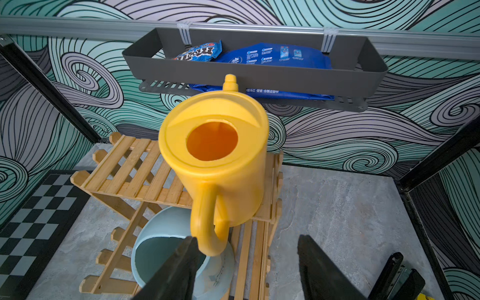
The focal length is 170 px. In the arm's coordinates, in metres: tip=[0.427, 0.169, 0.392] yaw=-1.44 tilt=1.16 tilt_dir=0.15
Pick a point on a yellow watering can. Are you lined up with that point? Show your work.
Yellow watering can: at (214, 130)
Where the gripper would land if lowered straight down: (249, 286)
Gap right in the picture: about -0.030 m
Gap up in the picture: about 0.092 m
Picture right, in the arm's axes = (cos(yaw), sin(yaw)) = (cos(-1.44), sin(-1.44)) = (0.130, -0.991)
Picture up, in the arm's axes = (-sin(yaw), cos(yaw)) = (0.991, 0.130)
Move = gap right * picture right + gap up * picture up = -0.030 * (0.130, -0.991) + 0.092 * (0.991, 0.130) = (0.087, 0.042) m
Goal = tip + move = (0.427, 0.169) + (0.087, 0.042) = (0.514, 0.211) m
Distance to move = sqrt(0.087^2 + 0.042^2) = 0.097 m
Lined up (within 0.02 m)? 0.097 >= 0.02, so no
